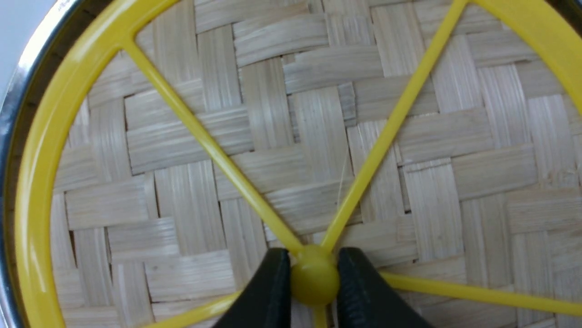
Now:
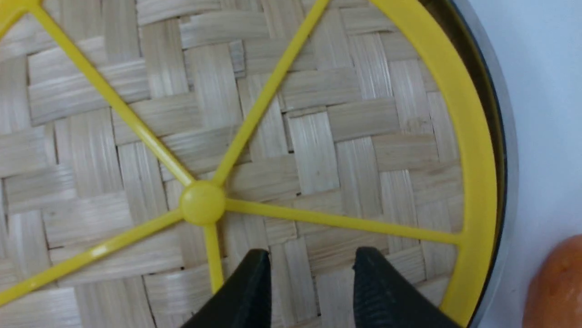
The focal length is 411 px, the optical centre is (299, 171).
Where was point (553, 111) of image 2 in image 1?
out of view
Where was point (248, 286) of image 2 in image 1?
on the gripper
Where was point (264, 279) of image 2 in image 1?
on the gripper
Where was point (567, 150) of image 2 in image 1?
out of view
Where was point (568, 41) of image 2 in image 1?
out of view
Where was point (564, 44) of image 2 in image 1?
out of view
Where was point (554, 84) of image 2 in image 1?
out of view
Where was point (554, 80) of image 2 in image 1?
out of view
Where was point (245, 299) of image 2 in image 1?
on the gripper
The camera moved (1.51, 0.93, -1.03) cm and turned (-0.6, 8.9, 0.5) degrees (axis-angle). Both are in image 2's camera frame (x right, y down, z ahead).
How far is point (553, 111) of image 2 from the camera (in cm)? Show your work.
Match in image 1: out of view, so can't triangulate
Depth ≈ 27.9 cm
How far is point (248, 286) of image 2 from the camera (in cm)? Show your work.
Match in image 1: it moves with the camera, so can't triangulate
Depth ≈ 9.1 cm
